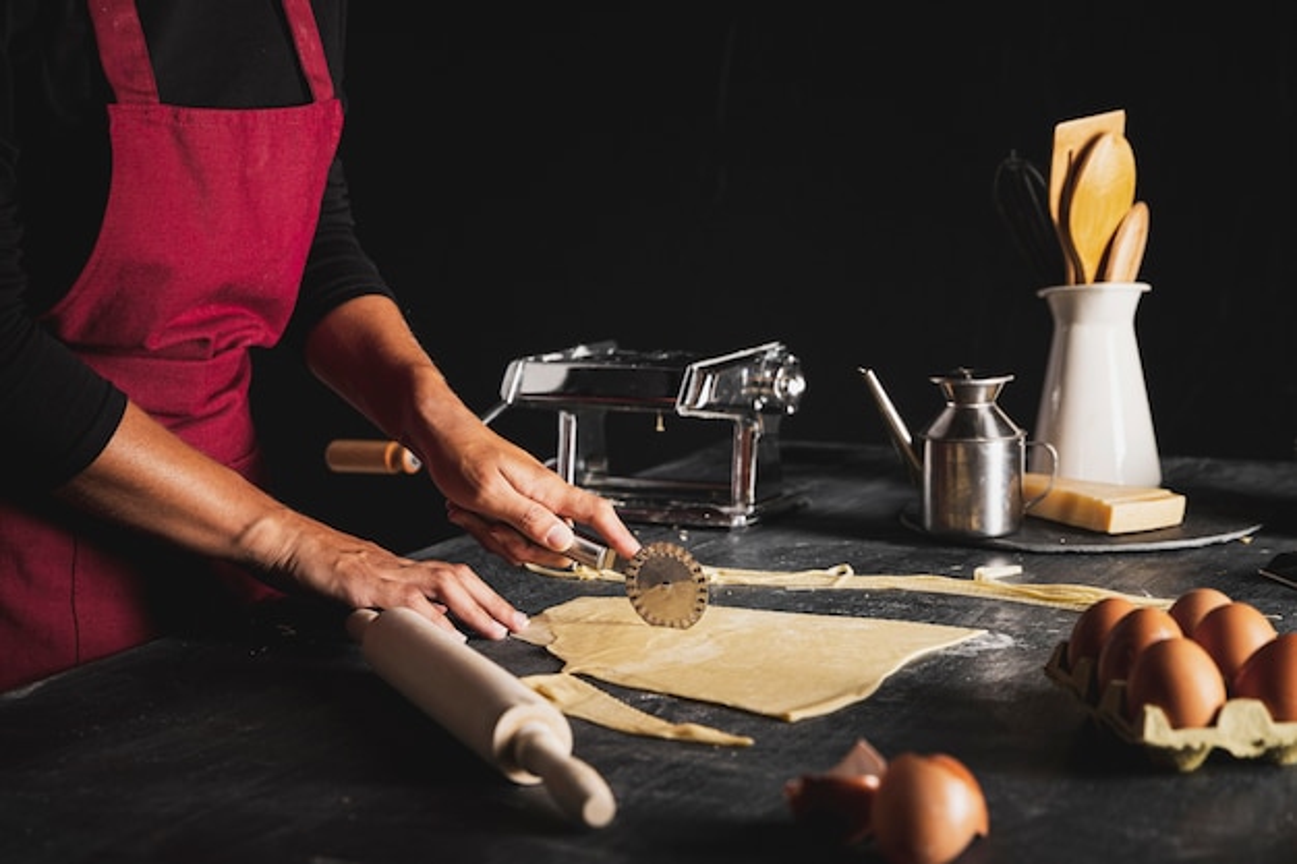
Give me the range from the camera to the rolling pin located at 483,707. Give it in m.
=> 1.604 m
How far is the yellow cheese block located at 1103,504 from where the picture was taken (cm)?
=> 220.6 cm
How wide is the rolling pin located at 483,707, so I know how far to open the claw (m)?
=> 0.056 m
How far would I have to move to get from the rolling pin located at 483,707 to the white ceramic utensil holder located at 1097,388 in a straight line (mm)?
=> 950 mm
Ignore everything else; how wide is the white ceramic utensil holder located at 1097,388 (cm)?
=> 10.0 cm
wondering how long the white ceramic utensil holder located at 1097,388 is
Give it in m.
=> 0.194 m
